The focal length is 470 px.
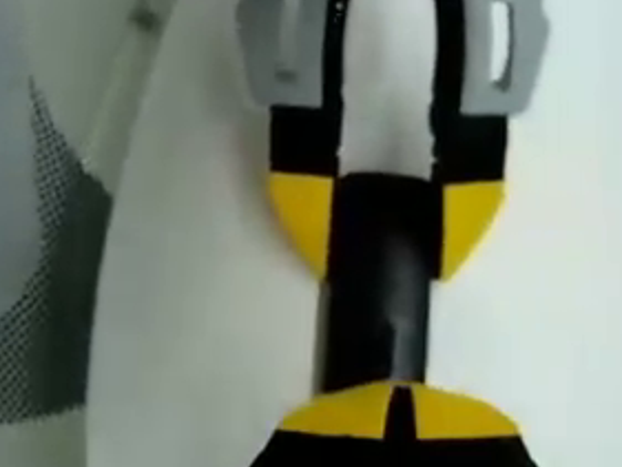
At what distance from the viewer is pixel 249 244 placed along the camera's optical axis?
7.59 inches

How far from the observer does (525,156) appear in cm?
19.2

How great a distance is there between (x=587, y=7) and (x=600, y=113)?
0.067m

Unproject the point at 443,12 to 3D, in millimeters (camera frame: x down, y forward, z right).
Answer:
(-66, 125, 39)

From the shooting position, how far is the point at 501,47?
196mm

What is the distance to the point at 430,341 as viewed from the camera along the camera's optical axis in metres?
0.183

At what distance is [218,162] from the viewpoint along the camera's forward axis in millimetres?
199

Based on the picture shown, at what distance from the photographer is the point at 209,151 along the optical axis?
0.201 m

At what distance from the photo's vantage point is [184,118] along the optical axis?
0.670 ft

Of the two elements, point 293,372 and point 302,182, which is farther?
point 293,372

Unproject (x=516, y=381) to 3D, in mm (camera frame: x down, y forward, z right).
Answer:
(65, 177, 83)

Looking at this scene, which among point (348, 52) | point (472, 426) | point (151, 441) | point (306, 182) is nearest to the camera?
point (472, 426)

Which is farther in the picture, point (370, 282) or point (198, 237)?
point (198, 237)

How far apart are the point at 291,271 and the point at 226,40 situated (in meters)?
0.112

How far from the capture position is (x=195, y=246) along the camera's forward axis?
195 millimetres

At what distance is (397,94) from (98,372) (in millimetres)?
184

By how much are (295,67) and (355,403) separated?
0.096 meters

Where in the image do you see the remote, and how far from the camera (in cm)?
(386, 297), 17.1 cm
